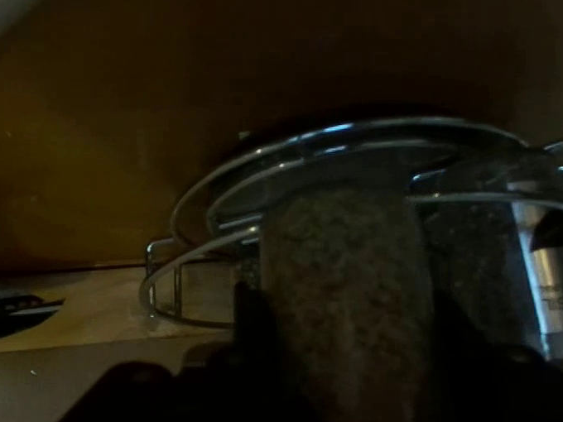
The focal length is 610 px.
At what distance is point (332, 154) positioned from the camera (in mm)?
204

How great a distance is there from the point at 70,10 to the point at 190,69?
0.132 feet

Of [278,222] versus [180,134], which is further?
[180,134]

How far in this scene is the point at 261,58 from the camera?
183 mm

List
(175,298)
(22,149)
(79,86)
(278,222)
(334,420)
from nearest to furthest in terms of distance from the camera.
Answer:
(334,420) < (278,222) < (79,86) < (22,149) < (175,298)

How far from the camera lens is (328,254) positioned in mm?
149

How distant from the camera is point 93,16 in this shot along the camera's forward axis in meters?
0.156

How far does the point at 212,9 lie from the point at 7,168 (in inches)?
4.42

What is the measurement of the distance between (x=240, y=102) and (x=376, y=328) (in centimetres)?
9.6

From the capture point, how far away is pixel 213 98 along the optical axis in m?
0.199

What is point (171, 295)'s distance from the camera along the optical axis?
0.330m

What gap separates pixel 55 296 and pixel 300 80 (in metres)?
0.201

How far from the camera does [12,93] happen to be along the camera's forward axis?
0.181m

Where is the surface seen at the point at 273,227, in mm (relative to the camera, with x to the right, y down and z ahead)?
(-2, 5, 160)

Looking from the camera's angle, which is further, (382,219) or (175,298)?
(175,298)

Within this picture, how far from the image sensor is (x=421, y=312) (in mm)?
147

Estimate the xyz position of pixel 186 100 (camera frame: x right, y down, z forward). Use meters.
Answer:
(-0.031, -0.036, 0.198)
